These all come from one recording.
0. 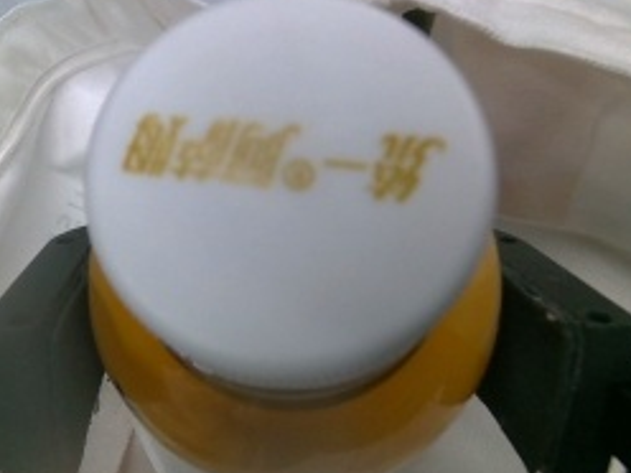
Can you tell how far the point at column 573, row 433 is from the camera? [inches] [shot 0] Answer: About 3 in.
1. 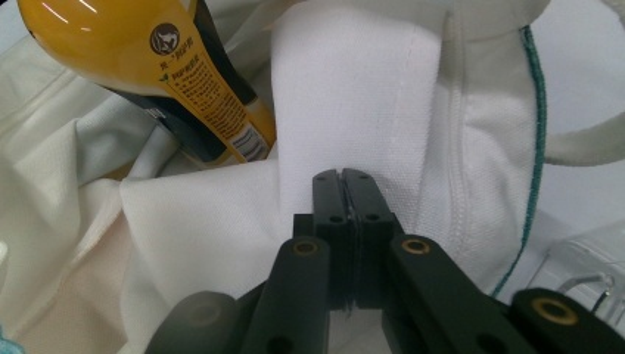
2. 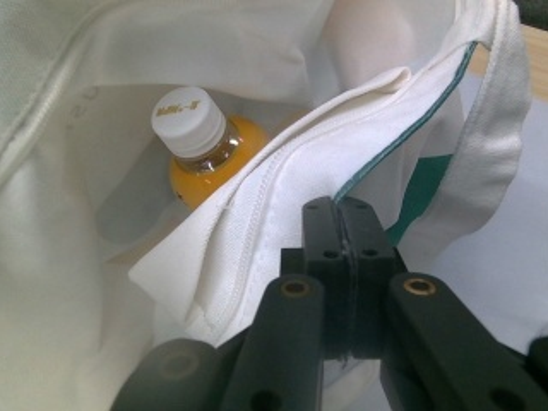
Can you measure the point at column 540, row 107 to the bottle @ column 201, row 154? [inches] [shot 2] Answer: It comes to 11 in.
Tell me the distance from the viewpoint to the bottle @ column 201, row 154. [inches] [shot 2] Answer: About 7 in from the camera.
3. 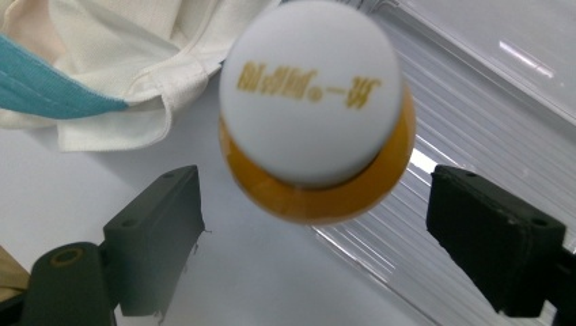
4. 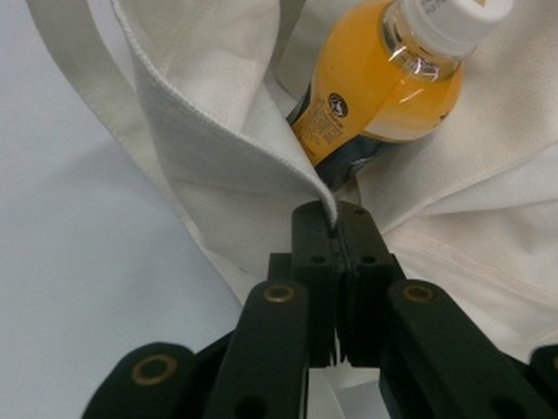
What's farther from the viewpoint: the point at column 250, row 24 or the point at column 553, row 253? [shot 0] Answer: I think the point at column 553, row 253.
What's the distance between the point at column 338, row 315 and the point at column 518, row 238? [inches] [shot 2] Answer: Straight line: 10 in.
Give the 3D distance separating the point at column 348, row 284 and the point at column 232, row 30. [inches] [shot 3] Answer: 7 in or so.
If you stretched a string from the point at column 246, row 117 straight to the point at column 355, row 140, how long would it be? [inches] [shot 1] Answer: Roughly 3 in.
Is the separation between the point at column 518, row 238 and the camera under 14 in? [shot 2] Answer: Yes.
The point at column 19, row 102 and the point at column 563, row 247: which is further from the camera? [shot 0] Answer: Probably the point at column 19, row 102.
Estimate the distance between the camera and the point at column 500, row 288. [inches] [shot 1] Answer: Maybe 6 in.
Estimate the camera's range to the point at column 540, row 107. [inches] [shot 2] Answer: Approximately 12 in.
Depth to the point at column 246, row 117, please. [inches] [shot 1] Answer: I'd estimate 7 in.
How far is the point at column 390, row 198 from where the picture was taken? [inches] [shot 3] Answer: I'd estimate 8 in.
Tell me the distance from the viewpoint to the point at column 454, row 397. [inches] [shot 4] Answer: The camera is 2 in from the point at column 454, row 397.
